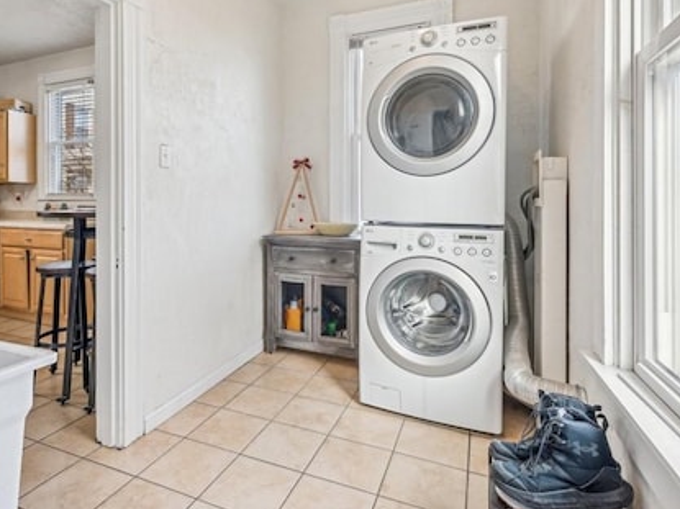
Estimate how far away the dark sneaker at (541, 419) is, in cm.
115.7
